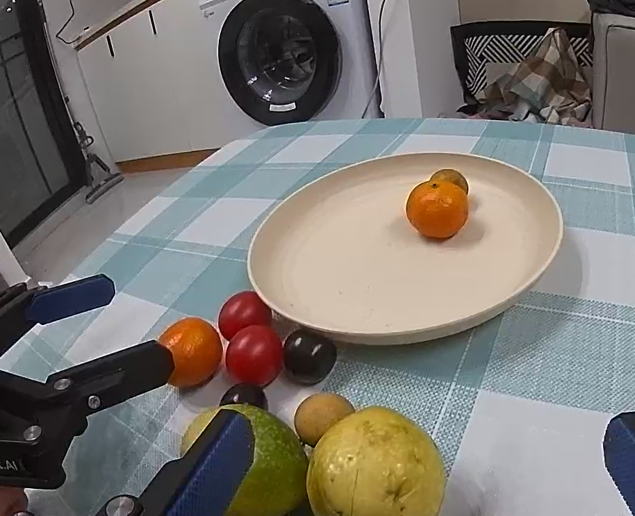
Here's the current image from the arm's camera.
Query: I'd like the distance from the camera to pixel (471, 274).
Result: 23.0 centimeters
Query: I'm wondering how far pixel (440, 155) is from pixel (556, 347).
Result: 18.6 centimeters
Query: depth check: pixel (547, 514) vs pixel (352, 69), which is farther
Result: pixel (352, 69)
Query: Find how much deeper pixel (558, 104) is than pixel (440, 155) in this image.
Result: 86.2 centimeters
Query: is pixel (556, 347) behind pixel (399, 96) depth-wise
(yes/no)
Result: no
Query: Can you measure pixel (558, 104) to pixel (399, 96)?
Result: 53.9 centimeters
